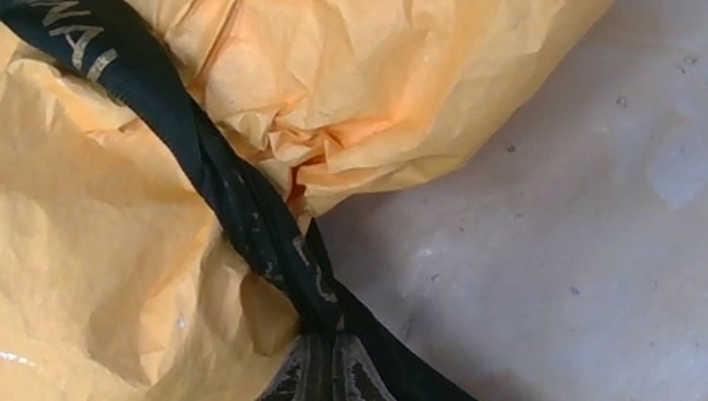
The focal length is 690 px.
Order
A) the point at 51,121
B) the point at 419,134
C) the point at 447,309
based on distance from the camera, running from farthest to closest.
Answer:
the point at 447,309
the point at 51,121
the point at 419,134

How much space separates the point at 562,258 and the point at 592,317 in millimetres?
15

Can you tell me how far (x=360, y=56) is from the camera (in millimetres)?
115

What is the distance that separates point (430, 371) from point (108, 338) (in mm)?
75

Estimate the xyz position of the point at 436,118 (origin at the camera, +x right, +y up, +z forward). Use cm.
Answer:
(1.3, 1.3, 11.2)

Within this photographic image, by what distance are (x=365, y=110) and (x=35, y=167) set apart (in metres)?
0.066

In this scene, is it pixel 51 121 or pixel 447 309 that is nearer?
pixel 51 121

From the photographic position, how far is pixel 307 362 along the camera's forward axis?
0.121m

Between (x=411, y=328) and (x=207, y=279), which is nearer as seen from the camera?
(x=207, y=279)

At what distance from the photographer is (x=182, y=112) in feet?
0.429

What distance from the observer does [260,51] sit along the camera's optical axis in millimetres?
126

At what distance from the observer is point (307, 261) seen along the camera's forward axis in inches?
5.38

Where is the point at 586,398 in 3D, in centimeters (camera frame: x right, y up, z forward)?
(5.3, -4.5, 15.4)

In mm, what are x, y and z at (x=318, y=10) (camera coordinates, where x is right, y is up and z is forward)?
(-6, 32, 118)

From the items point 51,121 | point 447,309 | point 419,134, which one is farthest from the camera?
point 447,309

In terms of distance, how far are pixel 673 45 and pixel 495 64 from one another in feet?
0.228

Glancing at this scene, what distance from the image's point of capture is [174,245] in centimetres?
13.6

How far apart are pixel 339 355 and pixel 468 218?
0.180ft

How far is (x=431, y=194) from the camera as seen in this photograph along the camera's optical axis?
167mm

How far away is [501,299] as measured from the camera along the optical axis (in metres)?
0.161

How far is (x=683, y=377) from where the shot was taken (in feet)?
0.488

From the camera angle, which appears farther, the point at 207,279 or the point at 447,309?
the point at 447,309

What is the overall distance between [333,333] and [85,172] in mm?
59
